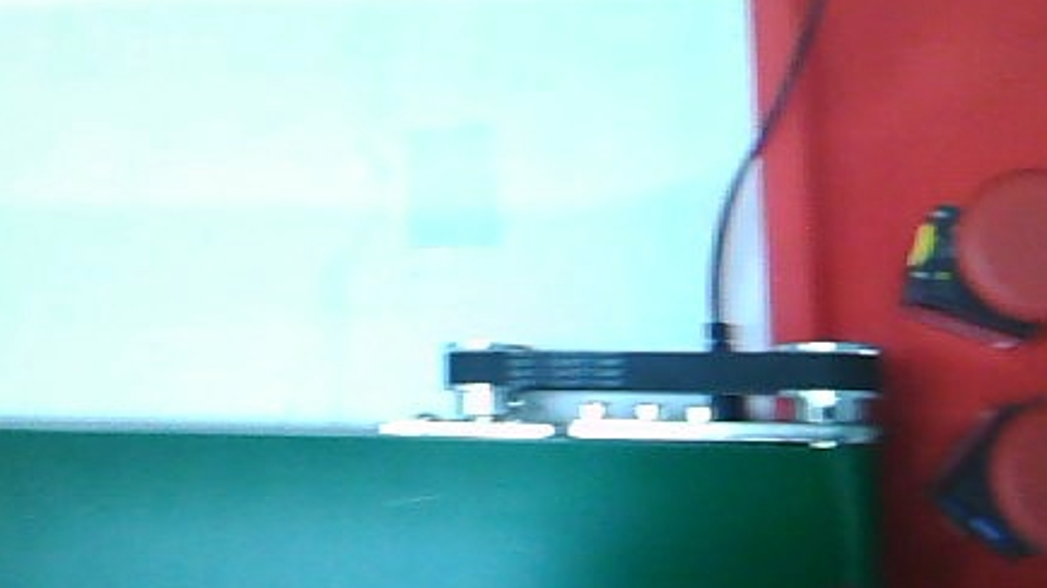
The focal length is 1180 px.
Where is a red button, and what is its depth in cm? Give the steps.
Position in the image: (1036, 232)
Edge pixels: (1036, 169), (1036, 321)
Apparent size = 321 - 169 = 152 px
Actual size: about 3.7 cm
Depth = focal length * actual size / apparent size = 1180 * 3.7 / 152 = 28.7 cm
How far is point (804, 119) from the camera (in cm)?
34.8
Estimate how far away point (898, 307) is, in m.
0.363
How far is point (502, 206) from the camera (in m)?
0.380
